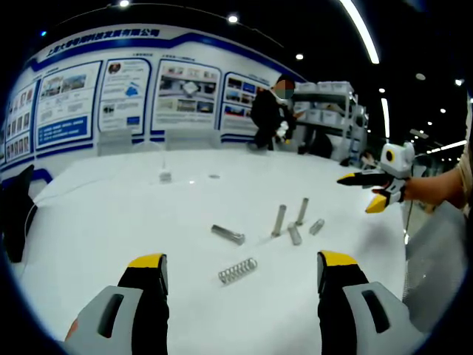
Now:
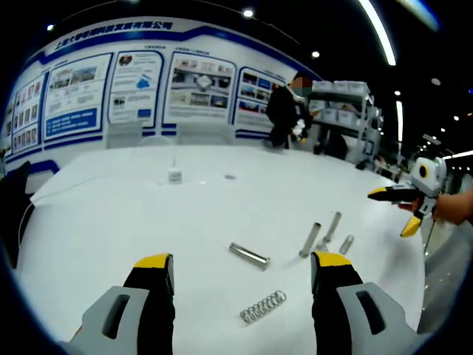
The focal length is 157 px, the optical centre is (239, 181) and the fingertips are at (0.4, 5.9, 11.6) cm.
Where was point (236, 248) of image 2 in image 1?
[216, 228]
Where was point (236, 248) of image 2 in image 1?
[216, 229]
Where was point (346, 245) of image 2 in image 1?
[316, 227]
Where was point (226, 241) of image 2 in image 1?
[209, 225]
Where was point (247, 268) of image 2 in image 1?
[225, 243]
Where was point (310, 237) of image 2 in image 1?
[278, 218]
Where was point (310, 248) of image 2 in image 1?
[280, 229]
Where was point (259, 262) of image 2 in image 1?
[234, 239]
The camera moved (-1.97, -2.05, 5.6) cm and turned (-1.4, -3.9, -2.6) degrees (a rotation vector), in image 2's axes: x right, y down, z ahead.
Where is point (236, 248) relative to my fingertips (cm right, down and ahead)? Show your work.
Same point in image 1: (216, 228)
Lens distortion: too large to triangulate
Estimated depth: about 20.1 cm
Right of the camera: about -0.5 cm
Down from the camera: about 9.1 cm
From the fingertips = (right, down, depth) - fingertips = (-0.5, 9.1, 20.1) - (0.4, 5.9, 11.6) = (-0.9, 3.2, 8.5) cm
Is that point where the fingertips would close? no
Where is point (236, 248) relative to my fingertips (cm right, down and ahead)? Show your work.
Same point in image 1: (216, 229)
Lens distortion: too large to triangulate
Estimated depth: about 20.0 cm
Right of the camera: about -0.5 cm
Down from the camera: about 9.2 cm
From the fingertips = (right, down, depth) - fingertips = (-0.5, 9.2, 20.0) - (0.4, 5.9, 11.6) = (-0.9, 3.3, 8.4) cm
Is that point where the fingertips would close? no
